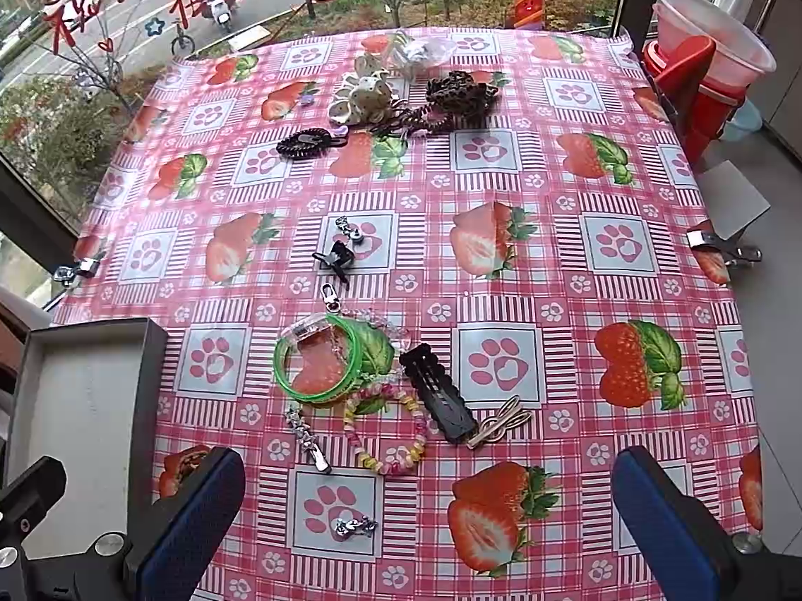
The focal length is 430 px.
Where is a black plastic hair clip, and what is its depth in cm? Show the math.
Pixel: (428, 373)
Endpoints: (411, 349), (466, 437)
Apparent span = √((466 − 411)² + (437 − 349)²) = 104 px
Physical span ≈ 8.2 cm
Distance = focal length × physical span ÷ apparent span = 430 × 8.2 ÷ 104 = 33.9 cm
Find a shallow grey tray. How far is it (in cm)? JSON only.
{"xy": [86, 395], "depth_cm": 35.1}
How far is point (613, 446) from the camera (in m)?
0.318
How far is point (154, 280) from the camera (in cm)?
40.9
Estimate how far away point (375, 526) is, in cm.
30.5
